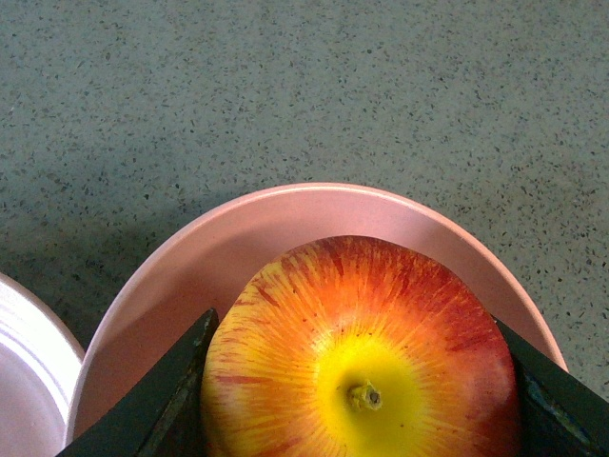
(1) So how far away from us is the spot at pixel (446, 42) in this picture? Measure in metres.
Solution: That's 0.238m.
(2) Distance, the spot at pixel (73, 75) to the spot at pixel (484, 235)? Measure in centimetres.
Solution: My estimate is 22.6cm.
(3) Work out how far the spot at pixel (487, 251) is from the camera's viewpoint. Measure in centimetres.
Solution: Maybe 11.4cm.
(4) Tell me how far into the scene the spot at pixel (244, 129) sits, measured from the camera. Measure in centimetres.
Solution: 19.5cm.
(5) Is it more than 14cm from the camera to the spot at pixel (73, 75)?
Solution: Yes.
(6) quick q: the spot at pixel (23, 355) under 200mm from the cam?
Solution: Yes.
